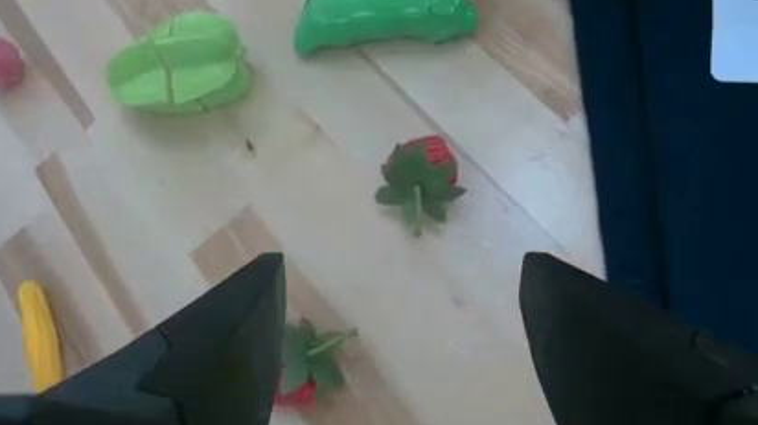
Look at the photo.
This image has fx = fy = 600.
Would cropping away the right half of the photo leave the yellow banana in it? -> yes
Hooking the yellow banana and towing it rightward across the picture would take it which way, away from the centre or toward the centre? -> toward the centre
